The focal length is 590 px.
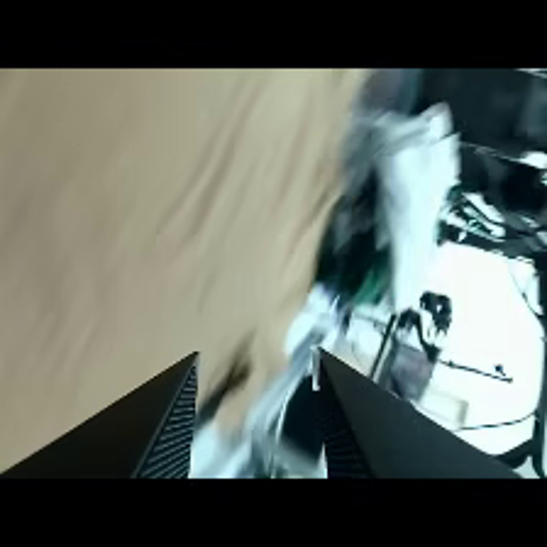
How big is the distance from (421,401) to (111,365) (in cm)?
353.7

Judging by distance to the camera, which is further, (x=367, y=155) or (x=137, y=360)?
(x=367, y=155)

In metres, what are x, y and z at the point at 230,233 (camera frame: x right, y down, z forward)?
(-0.019, -0.040, 0.469)

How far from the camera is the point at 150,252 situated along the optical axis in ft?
1.176

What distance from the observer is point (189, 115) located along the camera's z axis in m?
0.345

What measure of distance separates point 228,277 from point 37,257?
24.8 cm

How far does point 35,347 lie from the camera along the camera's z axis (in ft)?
0.933

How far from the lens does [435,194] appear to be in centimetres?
94.7

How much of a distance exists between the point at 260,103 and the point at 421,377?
124.43 inches

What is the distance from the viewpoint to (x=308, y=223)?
0.681 metres

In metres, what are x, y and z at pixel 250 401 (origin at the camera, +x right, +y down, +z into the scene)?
(-0.006, 0.147, 0.723)

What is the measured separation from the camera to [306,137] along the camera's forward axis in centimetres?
56.6

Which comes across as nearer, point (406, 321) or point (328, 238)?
point (328, 238)

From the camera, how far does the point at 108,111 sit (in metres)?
0.274

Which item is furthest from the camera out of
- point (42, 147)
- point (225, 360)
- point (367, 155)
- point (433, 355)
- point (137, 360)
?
point (433, 355)

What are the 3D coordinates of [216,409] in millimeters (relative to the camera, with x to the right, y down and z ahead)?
(-39, 128, 596)

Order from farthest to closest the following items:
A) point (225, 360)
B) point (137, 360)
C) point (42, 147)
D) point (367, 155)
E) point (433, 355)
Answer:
point (433, 355)
point (367, 155)
point (225, 360)
point (137, 360)
point (42, 147)

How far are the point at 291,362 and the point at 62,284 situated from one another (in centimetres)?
64.8

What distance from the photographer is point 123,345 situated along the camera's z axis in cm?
36.8

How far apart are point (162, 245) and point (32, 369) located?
0.383 feet

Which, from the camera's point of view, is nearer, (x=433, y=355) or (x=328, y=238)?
(x=328, y=238)

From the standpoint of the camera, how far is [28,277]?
262mm

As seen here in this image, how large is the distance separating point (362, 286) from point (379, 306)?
6.5 cm
